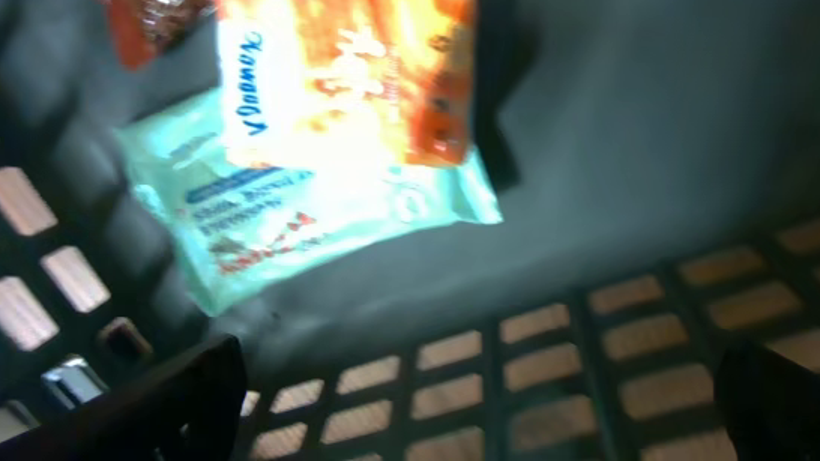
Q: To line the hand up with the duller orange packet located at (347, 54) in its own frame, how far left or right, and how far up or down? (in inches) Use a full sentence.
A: Move the gripper 1.4 in to the left and 1.8 in up.
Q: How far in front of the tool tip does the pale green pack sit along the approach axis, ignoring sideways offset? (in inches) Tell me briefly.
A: Looks like 3.3 in.
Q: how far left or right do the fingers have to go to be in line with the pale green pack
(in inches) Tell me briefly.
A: Approximately 3.1 in to the left.
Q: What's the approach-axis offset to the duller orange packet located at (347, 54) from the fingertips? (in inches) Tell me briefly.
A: Close to 2.7 in.
